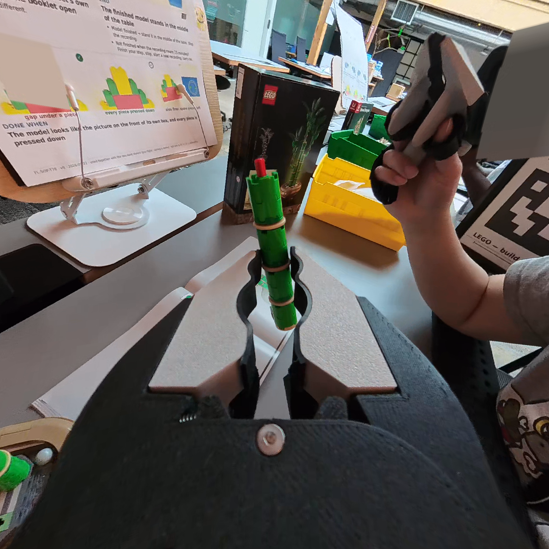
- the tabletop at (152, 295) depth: 0.349 m
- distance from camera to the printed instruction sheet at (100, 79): 0.266 m
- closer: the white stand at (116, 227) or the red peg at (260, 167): The red peg
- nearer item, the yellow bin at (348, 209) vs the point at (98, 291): The point at (98, 291)
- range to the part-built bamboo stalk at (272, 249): 0.132 m
